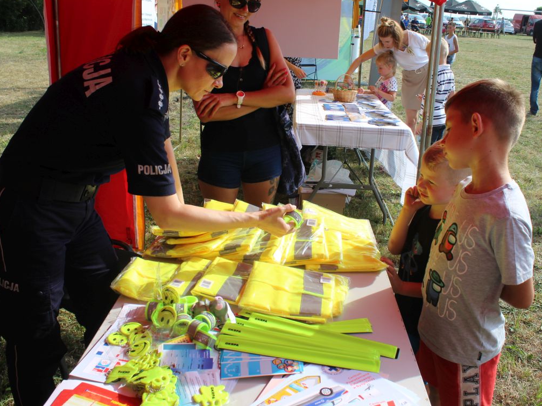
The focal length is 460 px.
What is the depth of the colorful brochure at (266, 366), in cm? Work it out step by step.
Opposite edges: (219, 364), (303, 364)
Physical size ≈ 21.8 cm
Size in pixels = 303 - 219 = 84 px
Depth = focal length * physical size / size in pixels = 460 * 21.8 / 84 = 119.4 cm
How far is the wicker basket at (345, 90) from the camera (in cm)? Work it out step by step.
Opposite edges: (345, 74), (345, 102)
Physical size ≈ 27.8 cm
Size in pixels = 102 - 74 = 28 px
Depth = focal length * physical size / size in pixels = 460 * 27.8 / 28 = 456.7 cm
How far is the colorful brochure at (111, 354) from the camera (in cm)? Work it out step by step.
Opposite edges: (144, 305), (85, 380)
Physical size ≈ 25.1 cm
Size in pixels = sqrt((144 - 85)^2 + (380 - 305)^2) = 95 px
Depth = focal length * physical size / size in pixels = 460 * 25.1 / 95 = 121.5 cm
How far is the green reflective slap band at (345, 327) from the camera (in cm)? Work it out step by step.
Opposite edges: (319, 328), (371, 325)
Physical size ≈ 15.6 cm
Size in pixels = sqrt((371 - 319)^2 + (328 - 325)^2) = 52 px
Depth = focal length * physical size / size in pixels = 460 * 15.6 / 52 = 138.0 cm
